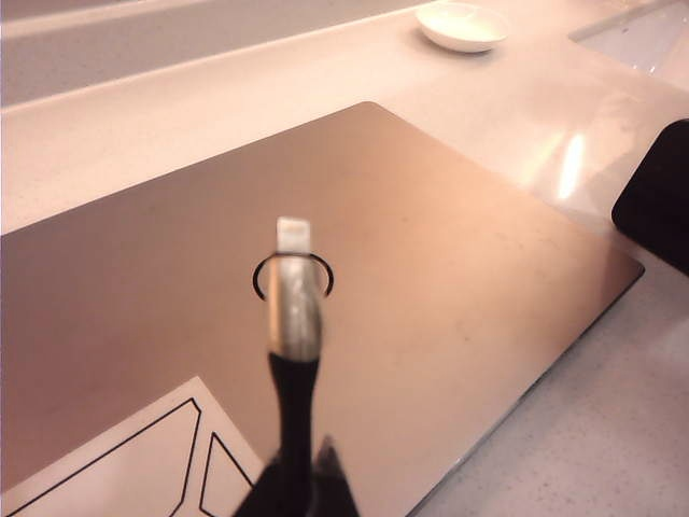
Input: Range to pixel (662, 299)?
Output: It's 0.287 meters away.
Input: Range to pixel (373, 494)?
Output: It's 0.178 meters away.
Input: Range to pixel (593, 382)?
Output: It's 0.243 meters away.
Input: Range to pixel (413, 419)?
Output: It's 0.199 meters away.
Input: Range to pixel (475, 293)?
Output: It's 0.250 meters away.
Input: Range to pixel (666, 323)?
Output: It's 0.274 meters away.
